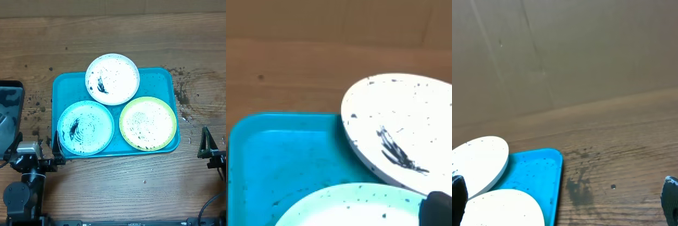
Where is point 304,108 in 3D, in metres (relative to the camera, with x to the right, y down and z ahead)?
(-0.042, -0.006, 0.437)

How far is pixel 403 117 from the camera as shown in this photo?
431 millimetres

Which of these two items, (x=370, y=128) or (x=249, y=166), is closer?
(x=249, y=166)

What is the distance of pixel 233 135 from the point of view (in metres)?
0.346

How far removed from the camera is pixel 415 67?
584 millimetres

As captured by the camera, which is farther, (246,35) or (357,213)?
(246,35)

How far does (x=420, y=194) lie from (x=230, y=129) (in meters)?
0.194

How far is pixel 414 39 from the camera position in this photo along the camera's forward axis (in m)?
0.647

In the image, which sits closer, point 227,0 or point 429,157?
point 429,157

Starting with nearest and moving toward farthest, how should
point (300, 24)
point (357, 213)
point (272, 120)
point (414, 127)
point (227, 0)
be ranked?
point (357, 213), point (272, 120), point (414, 127), point (227, 0), point (300, 24)

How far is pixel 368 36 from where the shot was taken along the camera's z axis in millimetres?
625

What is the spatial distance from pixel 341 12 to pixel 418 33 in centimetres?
14.1

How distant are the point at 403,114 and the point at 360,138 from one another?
9.0 centimetres

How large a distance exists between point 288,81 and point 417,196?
235 millimetres

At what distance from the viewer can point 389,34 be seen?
0.631 metres

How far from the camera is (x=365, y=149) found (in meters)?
0.346

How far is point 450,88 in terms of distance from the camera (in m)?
0.448

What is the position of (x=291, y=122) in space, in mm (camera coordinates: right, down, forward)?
(-52, 10, 392)

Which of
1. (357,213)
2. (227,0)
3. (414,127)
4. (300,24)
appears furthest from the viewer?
(300,24)

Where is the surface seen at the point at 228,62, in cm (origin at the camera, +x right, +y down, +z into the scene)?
(-16.0, -7.3, 49.6)

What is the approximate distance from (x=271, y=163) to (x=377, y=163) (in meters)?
0.097

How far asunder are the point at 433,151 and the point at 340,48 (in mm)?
263

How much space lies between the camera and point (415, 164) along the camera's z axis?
1.241 feet
